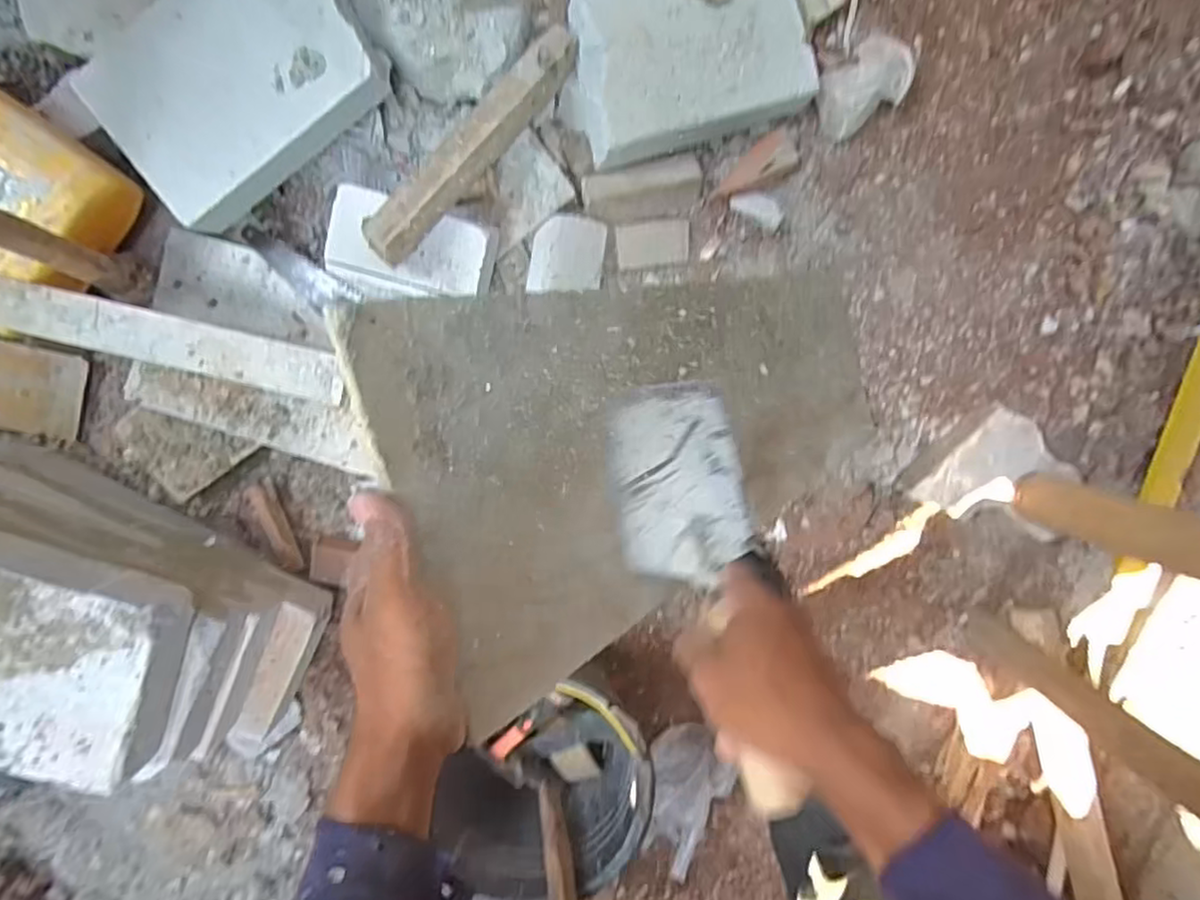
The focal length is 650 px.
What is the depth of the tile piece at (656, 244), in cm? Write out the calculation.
Edges: (615, 248), (690, 241)
Actual size ~ 10.2 cm
Apparent size = sqrt((690 - 615)**2 + (248 - 241)**2) = 75 px
Depth = focal length * actual size / apparent size = 650 * 10.2 / 75 = 88.4 cm
